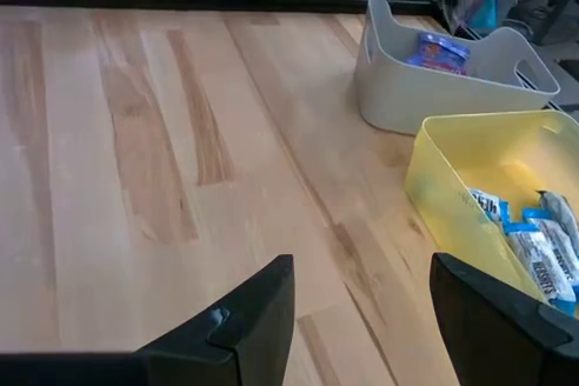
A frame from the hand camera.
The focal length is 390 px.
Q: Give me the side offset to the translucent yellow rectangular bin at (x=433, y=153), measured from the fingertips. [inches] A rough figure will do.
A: Right: 3 inches
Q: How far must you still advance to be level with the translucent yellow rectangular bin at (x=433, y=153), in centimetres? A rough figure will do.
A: 20 centimetres
